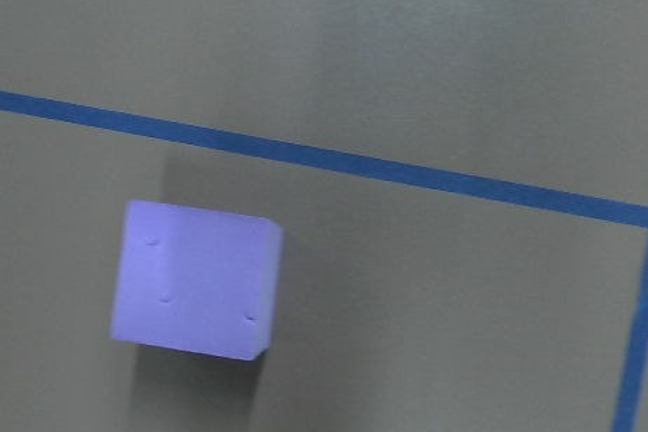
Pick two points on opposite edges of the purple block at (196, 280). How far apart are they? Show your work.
True span ≈ 5.8 cm
Endpoints: (188, 349), (206, 211)
Span in the image = √((206 − 188)² + (349 − 211)²) = 139 px
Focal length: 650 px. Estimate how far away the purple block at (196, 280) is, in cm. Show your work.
Depth = focal length × true span / span in the image = 650 × 5.8 / 139 = 27.1 cm
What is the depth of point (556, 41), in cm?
31.6
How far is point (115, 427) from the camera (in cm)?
33.8
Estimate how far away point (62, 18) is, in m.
0.343
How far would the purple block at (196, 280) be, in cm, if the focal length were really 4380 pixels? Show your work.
Depth = focal length × true span / span in the image = 4380 × 5.8 / 139 = 182.8 cm
